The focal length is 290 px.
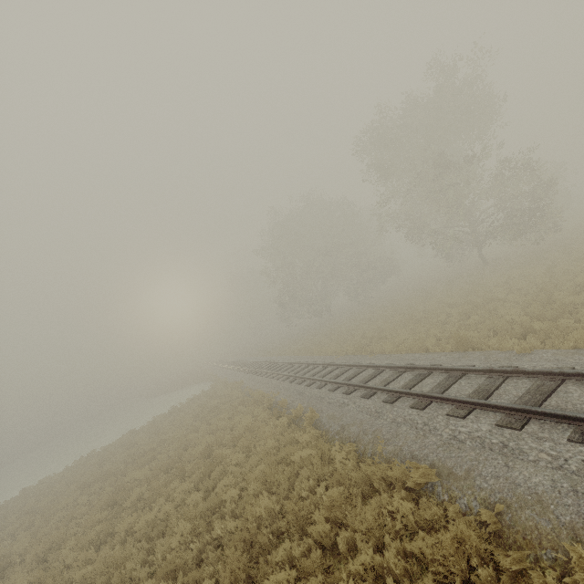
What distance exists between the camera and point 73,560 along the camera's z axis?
9.31 metres

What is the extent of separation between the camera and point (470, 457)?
5.79 meters

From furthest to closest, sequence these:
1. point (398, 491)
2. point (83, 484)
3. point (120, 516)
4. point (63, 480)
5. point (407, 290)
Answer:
point (407, 290)
point (63, 480)
point (83, 484)
point (120, 516)
point (398, 491)

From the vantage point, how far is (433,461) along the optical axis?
6188mm

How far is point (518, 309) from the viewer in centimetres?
1237

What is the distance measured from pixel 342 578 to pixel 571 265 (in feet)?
65.2

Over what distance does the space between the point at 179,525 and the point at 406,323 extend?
15.5 m

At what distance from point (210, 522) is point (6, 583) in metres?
7.79

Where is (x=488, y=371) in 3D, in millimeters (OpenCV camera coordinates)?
(5414, 2198, 8039)

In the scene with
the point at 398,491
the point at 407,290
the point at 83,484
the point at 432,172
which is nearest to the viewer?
the point at 398,491

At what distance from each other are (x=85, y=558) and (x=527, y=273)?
79.1ft

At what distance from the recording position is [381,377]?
11.5 metres

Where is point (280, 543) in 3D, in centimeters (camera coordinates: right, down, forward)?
(-26, 568, 660)

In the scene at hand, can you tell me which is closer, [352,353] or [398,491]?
[398,491]

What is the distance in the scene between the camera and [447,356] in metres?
11.0

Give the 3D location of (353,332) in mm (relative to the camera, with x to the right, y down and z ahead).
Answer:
(5043, 3324, 23906)

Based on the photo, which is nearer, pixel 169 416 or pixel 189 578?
pixel 189 578

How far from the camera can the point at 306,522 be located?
252 inches

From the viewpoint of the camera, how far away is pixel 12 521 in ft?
53.3

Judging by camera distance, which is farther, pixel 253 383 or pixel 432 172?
pixel 432 172

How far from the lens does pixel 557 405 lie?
231 inches

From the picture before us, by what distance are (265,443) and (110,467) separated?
12717 millimetres
